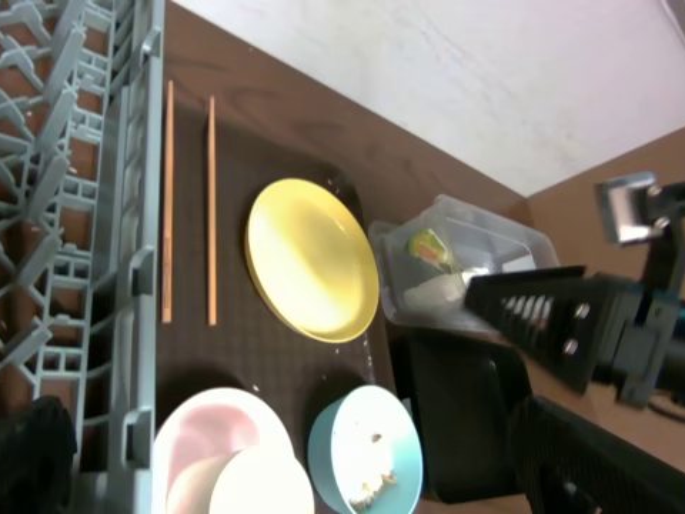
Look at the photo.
After a forward step of 5 inches, would the gripper's fingertips sit beyond the light blue bowl located at (370, 406)?
(A) No
(B) Yes
Answer:
(A) No
Is the claw right of the light blue bowl located at (370, 406)?
(A) Yes
(B) No
Answer:
(B) No
Need to move the gripper toward the yellow plate located at (313, 269) — which way sideways should it go?
(A) right
(B) left
Answer:
(A) right
If the gripper were moved 8 inches forward, would its fingertips stop short of the yellow plate located at (313, 269)?
(A) Yes
(B) No
Answer:
(A) Yes
If someone slid the light blue bowl located at (370, 406) over to the yellow plate located at (313, 269), would it travel up or down in the frame?
(A) up
(B) down
Answer:
(A) up
